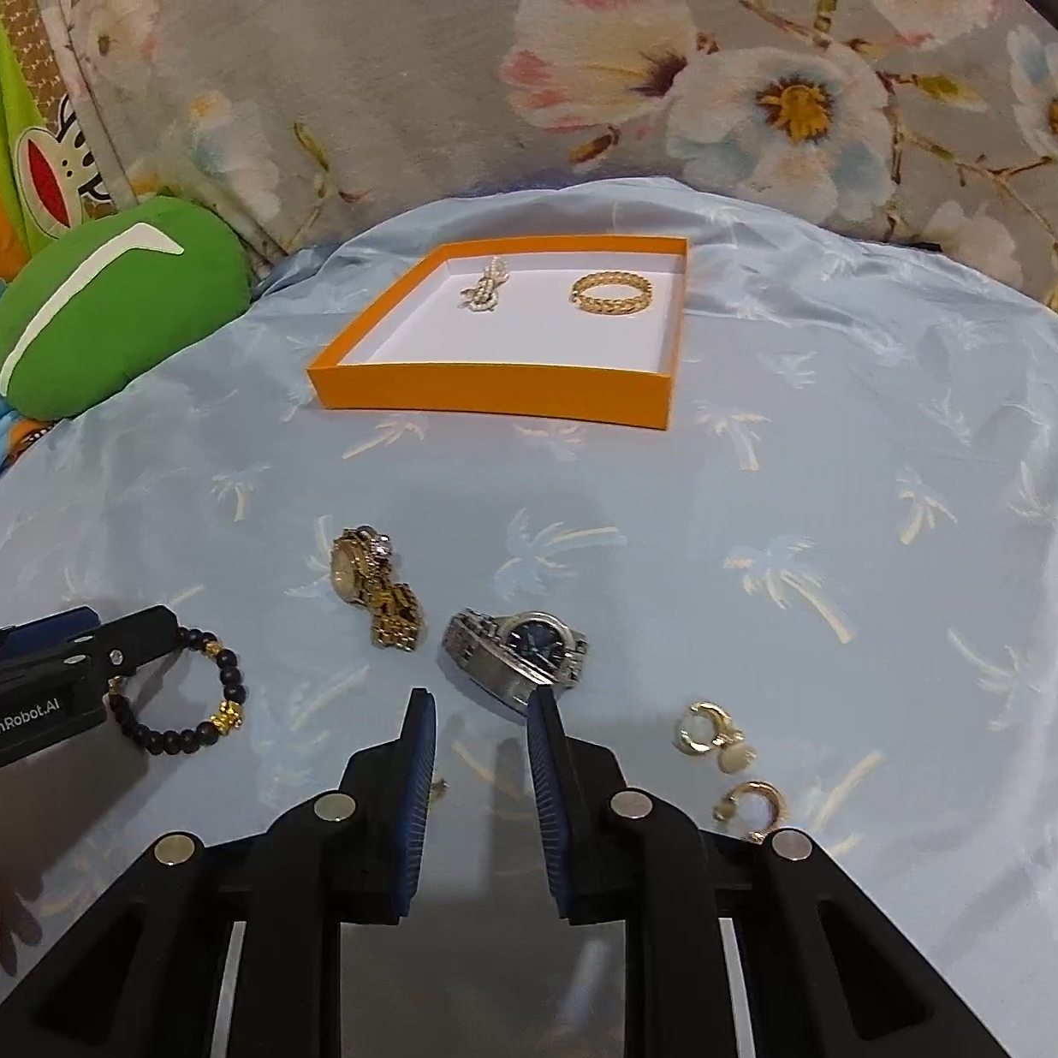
**Question:** Need the silver watch seen at <518, 656>'s length. (Unit: cm) Leave out the unit.
**Answer:** 4.2

**Question:** When you look at this picture and think about how far things are from the camera, which would you say is nearer, the gold watch seen at <377, 587> or the silver watch seen at <518, 656>?
**Answer:** silver watch

**Question:** How wide does the silver watch seen at <518, 656> measure? (Unit: cm) Leave out the unit.
**Answer:** 2.9

**Question:** Could you estimate how far the pearl brooch is from the camera? (Unit: cm) Leave out the unit.
**Answer:** 35.8

**Question:** Which is more close to camera, the orange tray or the green cushion?
**Answer:** orange tray

